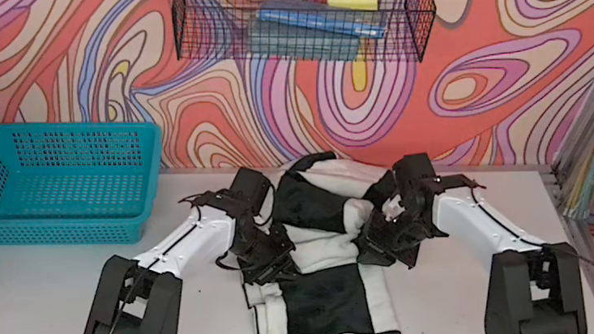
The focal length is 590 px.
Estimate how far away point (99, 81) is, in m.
1.106
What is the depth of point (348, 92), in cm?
113.2
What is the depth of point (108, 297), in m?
0.675
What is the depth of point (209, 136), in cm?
118.9
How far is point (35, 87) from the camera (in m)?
1.105
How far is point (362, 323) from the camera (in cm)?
98.2
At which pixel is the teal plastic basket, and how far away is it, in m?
(44, 184), 1.209 m
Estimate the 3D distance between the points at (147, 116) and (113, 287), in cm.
57.4
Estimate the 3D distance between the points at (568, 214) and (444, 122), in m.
0.301
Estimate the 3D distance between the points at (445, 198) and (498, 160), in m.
0.538
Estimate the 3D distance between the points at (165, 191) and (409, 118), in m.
0.523
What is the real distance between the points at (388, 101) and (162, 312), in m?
0.700
